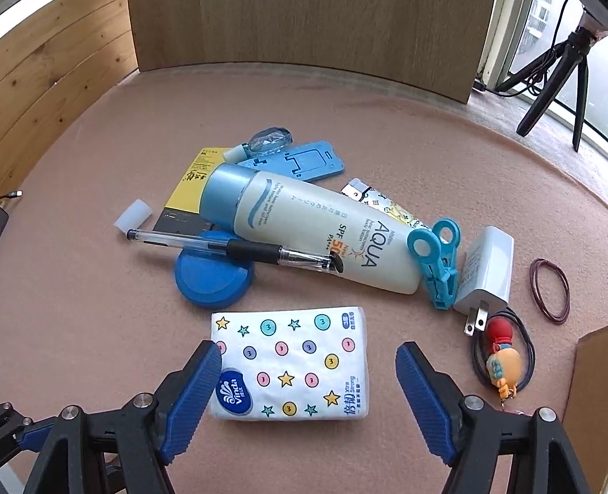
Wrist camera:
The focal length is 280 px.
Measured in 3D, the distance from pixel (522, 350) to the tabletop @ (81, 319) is 32.1 centimeters.
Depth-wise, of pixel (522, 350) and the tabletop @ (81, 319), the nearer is pixel (522, 350).
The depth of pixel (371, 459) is 11.3 centimeters.
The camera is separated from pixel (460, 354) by 13.8 centimeters.
